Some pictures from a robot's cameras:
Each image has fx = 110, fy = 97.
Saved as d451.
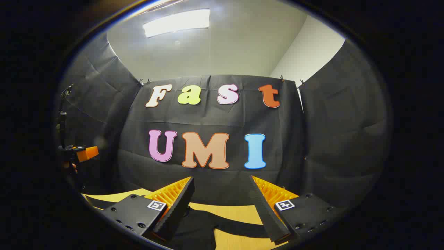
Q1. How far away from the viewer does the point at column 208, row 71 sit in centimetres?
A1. 237.8 cm

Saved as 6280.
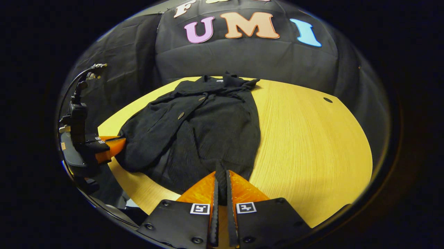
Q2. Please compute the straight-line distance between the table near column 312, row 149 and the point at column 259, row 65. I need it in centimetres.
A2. 63.1 cm

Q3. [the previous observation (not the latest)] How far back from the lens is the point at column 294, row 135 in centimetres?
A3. 78.9 cm

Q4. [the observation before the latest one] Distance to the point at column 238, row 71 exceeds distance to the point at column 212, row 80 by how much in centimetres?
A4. 135.7 cm

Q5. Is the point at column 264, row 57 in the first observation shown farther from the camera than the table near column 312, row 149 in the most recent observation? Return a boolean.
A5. True

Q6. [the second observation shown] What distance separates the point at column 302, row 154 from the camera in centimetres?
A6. 16.7 cm

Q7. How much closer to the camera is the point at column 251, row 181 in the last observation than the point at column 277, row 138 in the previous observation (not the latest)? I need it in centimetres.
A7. 64.6 cm

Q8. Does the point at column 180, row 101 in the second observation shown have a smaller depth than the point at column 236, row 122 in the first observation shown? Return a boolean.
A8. True

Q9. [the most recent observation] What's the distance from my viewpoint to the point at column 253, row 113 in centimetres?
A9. 25.3 cm

